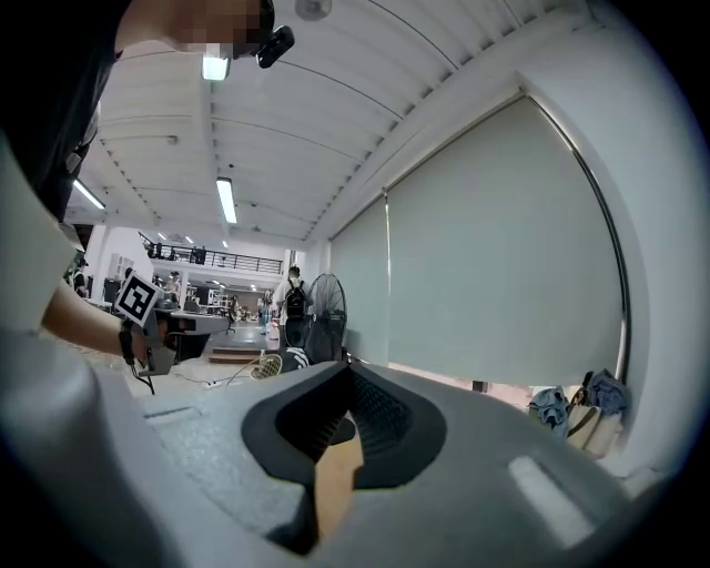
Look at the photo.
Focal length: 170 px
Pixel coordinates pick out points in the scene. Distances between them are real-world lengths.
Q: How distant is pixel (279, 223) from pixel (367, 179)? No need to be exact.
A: Around 2.1 metres.
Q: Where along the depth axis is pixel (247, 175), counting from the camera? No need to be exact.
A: 1.8 metres, roughly.
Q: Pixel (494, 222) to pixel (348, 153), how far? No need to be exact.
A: Roughly 1.6 metres in a straight line.
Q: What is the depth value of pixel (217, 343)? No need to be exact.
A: 2.8 metres or so.
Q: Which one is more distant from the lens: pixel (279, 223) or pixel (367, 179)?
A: Looks like pixel (279, 223).
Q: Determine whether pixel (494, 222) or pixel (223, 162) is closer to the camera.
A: Pixel (494, 222).
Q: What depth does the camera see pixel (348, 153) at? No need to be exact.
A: That's 1.6 metres.
